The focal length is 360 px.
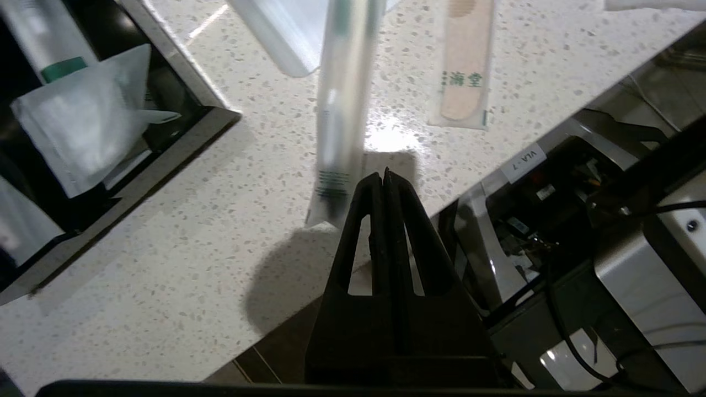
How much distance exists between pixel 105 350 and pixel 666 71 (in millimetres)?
1395

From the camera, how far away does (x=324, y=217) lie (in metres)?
0.24

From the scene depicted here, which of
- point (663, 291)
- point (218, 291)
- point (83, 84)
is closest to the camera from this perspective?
point (83, 84)

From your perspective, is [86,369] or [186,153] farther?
[86,369]

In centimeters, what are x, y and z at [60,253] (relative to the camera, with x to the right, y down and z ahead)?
(-19.9, 3.4, 24.3)

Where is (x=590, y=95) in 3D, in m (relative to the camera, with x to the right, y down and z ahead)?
(0.155, -0.071, 0.233)

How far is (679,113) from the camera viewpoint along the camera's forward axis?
3.354 ft

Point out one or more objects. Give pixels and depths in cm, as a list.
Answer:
- sleeve [342, 110]: 24.3 cm

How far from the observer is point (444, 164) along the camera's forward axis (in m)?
0.24

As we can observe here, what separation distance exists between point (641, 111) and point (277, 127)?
1.20 m

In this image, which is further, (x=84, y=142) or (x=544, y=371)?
(x=544, y=371)

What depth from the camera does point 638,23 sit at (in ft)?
0.74

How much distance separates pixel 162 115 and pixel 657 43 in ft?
1.03

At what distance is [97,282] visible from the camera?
27.0 centimetres

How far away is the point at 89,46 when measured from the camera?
0.26 m

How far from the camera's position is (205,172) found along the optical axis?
25.6 centimetres

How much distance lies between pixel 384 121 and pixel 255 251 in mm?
129

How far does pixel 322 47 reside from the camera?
0.803ft
